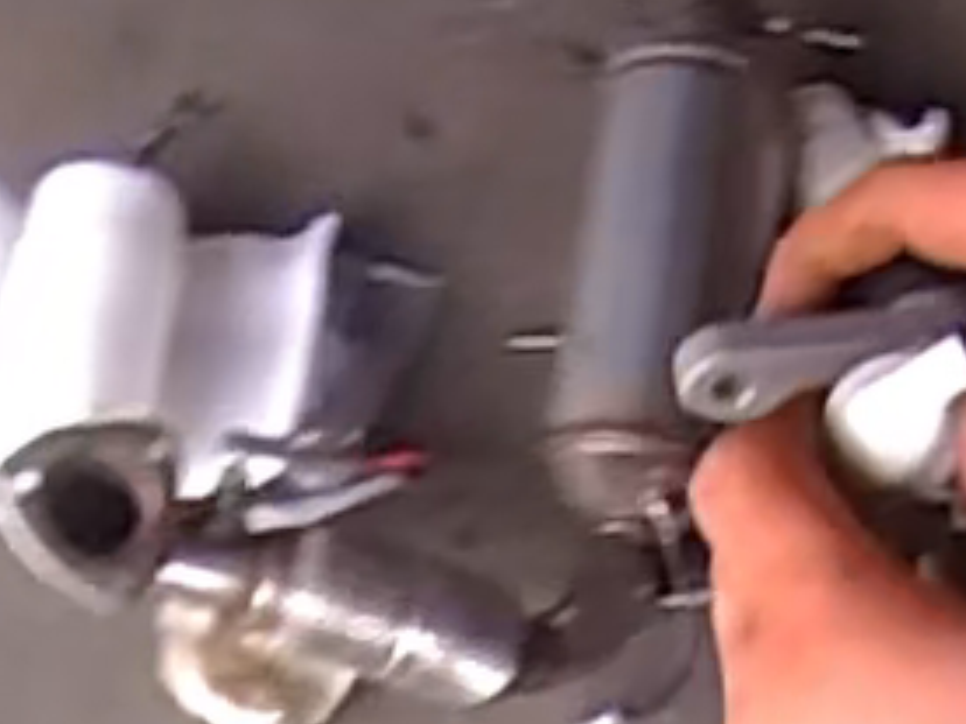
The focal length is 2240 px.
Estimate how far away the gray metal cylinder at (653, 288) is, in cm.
158.0
